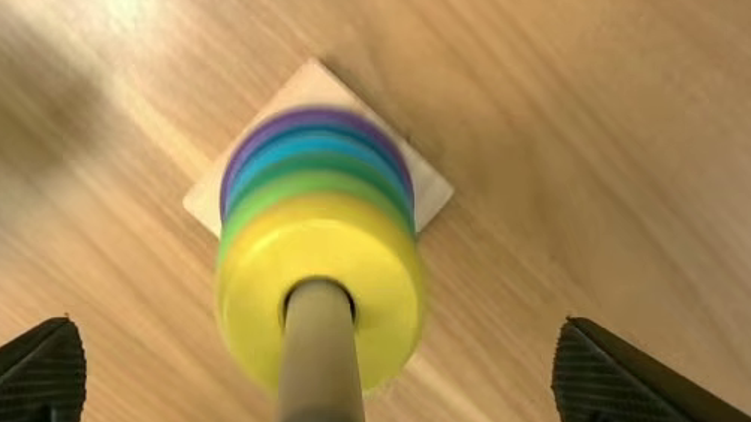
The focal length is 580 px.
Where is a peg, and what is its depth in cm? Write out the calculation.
Location: (322, 391)
Edges: (279, 386), (359, 386)
Apparent span = 359 - 279 = 80 px
True span ≈ 1.4 cm
Depth = focal length · true span / apparent span = 580 · 1.4 / 80 = 10.2 cm
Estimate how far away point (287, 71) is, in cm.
25.9
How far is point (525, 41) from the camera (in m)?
0.256
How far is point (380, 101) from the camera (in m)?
0.261
